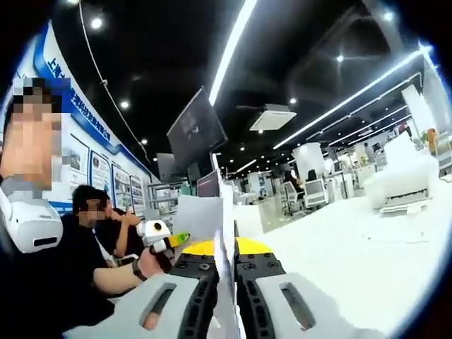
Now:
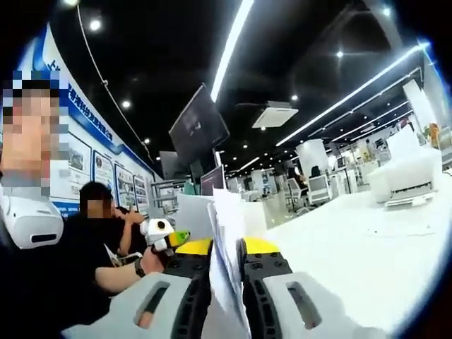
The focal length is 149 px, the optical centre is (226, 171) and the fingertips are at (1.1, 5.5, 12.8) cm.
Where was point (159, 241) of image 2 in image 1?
[159, 242]
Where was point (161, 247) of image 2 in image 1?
[160, 248]
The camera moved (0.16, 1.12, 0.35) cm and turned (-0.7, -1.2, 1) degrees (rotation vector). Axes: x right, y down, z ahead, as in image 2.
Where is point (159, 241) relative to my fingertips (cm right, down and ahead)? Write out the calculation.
Match in image 1: (159, 242)
Lens distortion: too large to triangulate
Depth: about 26.9 cm
Right of the camera: about -14.1 cm
Down from the camera: about 14.8 cm
Offset = (right, down, depth) - fingertips = (-14.1, 14.8, 26.9) - (1.1, 5.5, 12.8) = (-15.2, 9.3, 14.1) cm
Between the fingers? no
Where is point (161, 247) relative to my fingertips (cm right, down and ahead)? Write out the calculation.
Match in image 1: (160, 248)
Lens distortion: too large to triangulate
Depth: about 26.3 cm
Right of the camera: about -13.7 cm
Down from the camera: about 16.0 cm
Offset = (right, down, depth) - fingertips = (-13.7, 16.0, 26.3) - (1.1, 5.5, 12.8) = (-14.8, 10.5, 13.5) cm
Between the fingers? no
